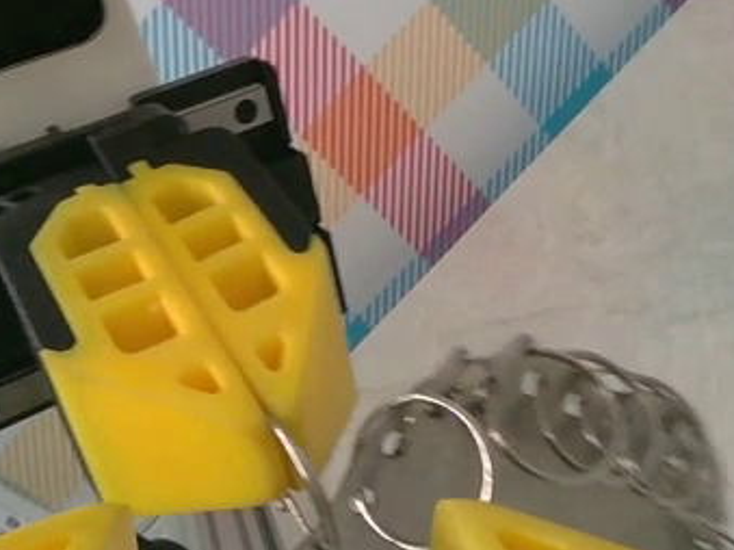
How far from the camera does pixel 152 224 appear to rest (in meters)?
0.148

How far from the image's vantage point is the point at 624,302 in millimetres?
592

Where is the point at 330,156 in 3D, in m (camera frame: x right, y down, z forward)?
(-0.036, -0.112, 0.803)

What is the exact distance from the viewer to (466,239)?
79.0 cm

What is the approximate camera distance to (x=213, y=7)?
28.68 inches

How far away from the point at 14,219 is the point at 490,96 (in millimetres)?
731

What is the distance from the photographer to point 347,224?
0.830 meters

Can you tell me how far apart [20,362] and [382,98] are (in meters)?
0.652

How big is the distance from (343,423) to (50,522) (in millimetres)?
68

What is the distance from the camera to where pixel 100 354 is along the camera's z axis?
0.128 m

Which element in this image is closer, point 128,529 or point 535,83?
point 128,529

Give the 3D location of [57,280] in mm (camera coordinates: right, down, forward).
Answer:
(-52, 1, 138)

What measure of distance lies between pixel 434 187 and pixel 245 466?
2.416 ft

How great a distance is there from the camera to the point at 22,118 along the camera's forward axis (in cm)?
17.2

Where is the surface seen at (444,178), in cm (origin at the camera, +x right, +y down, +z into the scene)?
(7.5, -9.6, 84.9)

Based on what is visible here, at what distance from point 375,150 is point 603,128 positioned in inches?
8.04

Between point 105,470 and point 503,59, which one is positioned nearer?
point 105,470

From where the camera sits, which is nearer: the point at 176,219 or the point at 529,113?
the point at 176,219

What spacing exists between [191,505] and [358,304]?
72.8cm

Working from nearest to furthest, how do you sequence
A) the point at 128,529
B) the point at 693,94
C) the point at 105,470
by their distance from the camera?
the point at 128,529, the point at 105,470, the point at 693,94

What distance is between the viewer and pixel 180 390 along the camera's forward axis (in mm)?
125

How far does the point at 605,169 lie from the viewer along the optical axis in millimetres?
712

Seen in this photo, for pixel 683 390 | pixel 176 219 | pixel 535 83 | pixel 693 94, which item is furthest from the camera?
pixel 535 83
